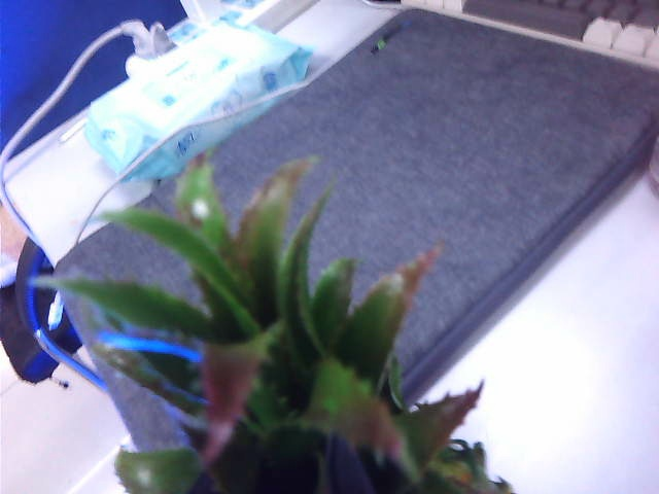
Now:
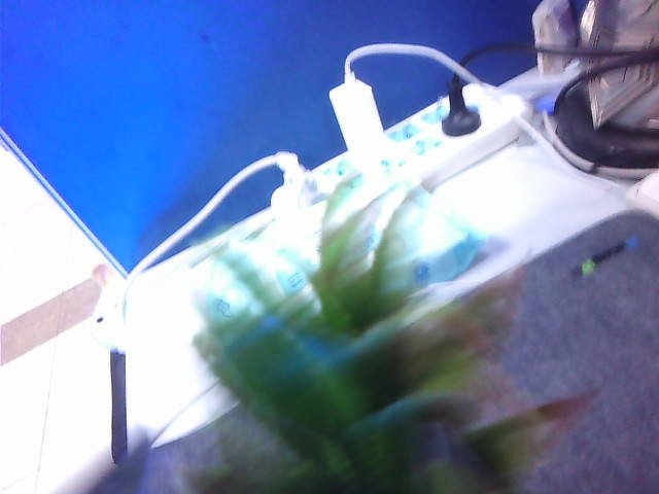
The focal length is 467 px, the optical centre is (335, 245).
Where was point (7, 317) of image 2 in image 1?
out of view
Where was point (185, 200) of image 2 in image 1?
[39, 79]
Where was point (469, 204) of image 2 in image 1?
[298, 40]
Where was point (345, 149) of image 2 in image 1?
[185, 16]
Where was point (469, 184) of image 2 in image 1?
[295, 28]
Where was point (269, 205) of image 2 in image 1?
[125, 76]
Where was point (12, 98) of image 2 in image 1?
out of view
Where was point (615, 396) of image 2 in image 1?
[404, 104]
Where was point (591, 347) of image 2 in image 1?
[388, 85]
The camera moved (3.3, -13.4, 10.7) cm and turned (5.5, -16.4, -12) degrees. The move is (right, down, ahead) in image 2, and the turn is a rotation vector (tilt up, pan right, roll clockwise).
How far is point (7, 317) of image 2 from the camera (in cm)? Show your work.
Same point in image 1: out of view, so can't triangulate
Depth: about 186.7 cm
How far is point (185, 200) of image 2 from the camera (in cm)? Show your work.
Same point in image 1: (39, 79)
Lens distortion: small
With the camera's turn undone = (39, 79) rotated by (-5.5, 16.4, 12) degrees = (236, 107)
Disparity in y = 107 - 200 = -93 px
Pixels from centre = 107 - 245 = -138 px
Depth = (focal length * move down - pixels from centre * move ahead) / disparity = (467 * (-13.4) - (-138) * 10.7) / (-93) = (-6257.8 - (-1476.6)) / (-93) = -4781.2 / (-93) = 51.4 cm
